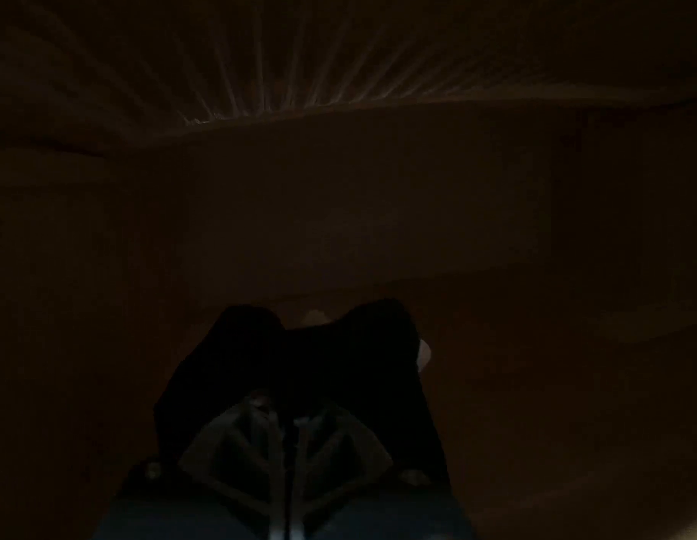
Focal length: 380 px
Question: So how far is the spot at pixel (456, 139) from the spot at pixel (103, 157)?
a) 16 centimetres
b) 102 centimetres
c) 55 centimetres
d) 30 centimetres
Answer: d) 30 centimetres

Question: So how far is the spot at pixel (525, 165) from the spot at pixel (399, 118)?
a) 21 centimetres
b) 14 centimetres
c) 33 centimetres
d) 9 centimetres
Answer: b) 14 centimetres

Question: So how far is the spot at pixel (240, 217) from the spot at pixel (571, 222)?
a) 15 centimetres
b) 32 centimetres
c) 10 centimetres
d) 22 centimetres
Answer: b) 32 centimetres

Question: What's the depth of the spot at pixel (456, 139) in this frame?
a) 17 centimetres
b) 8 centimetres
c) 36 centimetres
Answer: c) 36 centimetres

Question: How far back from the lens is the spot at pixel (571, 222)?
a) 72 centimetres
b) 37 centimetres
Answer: b) 37 centimetres

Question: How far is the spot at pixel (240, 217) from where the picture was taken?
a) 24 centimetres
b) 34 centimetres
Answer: b) 34 centimetres

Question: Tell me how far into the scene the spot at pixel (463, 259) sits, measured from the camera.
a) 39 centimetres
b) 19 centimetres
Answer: a) 39 centimetres

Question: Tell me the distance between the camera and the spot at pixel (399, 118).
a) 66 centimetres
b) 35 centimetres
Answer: b) 35 centimetres

